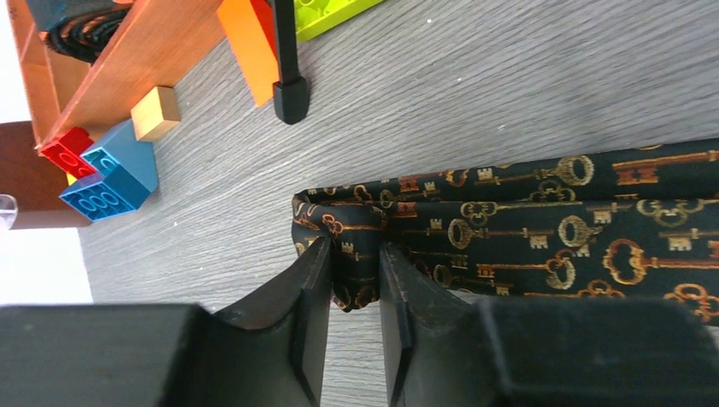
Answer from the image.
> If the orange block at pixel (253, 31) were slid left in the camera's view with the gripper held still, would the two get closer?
no
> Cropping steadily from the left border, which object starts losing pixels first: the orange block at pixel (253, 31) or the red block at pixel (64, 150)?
the red block
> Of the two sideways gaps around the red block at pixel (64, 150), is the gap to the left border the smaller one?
yes
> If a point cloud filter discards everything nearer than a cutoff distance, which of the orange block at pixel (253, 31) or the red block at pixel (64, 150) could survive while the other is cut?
the red block
